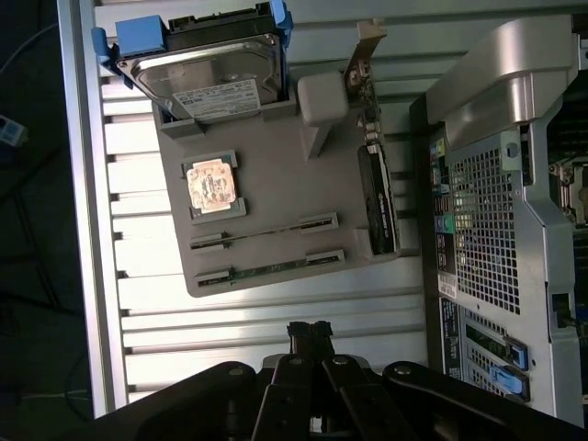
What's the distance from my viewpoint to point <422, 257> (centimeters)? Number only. 35.6
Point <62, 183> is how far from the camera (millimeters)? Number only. 1179
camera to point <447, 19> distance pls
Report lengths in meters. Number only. 0.370
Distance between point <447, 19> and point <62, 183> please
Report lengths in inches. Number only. 48.3
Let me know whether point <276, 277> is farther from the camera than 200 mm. yes
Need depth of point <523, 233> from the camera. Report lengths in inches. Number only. 8.6
